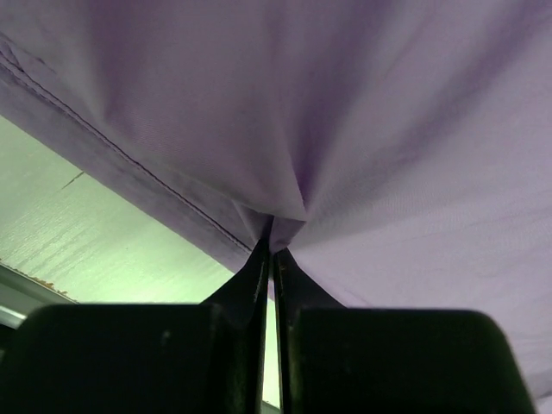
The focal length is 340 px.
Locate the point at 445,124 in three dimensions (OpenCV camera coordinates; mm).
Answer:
(69, -35, 138)

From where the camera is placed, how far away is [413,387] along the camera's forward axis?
30 mm

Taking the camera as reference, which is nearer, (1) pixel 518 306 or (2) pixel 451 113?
(2) pixel 451 113

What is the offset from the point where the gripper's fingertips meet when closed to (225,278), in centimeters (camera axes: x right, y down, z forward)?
(-2.1, 1.4, 1.0)

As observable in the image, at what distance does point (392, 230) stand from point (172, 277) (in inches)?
4.11

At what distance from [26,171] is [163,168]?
0.04 m

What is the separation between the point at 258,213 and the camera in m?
0.14

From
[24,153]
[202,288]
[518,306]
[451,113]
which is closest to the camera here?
[24,153]

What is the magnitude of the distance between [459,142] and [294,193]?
0.244ft

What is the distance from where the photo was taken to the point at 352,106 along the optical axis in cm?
12.4

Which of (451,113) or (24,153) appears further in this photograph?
(451,113)

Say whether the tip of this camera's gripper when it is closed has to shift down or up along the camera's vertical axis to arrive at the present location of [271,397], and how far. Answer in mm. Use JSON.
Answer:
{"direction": "down", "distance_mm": 42}

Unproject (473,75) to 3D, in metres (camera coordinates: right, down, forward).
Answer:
(0.075, -0.051, 0.128)

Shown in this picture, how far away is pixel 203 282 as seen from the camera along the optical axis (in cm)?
15.7

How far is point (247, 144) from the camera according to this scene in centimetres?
12.4

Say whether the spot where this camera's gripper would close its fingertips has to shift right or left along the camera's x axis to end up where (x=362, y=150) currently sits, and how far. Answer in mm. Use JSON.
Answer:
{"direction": "right", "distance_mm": 38}

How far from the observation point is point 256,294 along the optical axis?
89mm

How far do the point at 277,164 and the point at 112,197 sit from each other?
2.40 inches

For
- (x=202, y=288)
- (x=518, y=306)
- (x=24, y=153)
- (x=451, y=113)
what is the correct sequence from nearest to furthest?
(x=24, y=153)
(x=451, y=113)
(x=202, y=288)
(x=518, y=306)

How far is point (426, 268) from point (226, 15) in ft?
0.53

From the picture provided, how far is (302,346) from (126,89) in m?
0.10

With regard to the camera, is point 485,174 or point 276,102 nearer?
point 276,102

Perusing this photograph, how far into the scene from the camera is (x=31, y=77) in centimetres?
9.4

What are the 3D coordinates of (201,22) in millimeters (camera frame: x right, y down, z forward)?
(-22, -54, 98)

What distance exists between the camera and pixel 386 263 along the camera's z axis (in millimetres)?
180

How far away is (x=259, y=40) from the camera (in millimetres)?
105

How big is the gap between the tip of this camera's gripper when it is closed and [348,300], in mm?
75
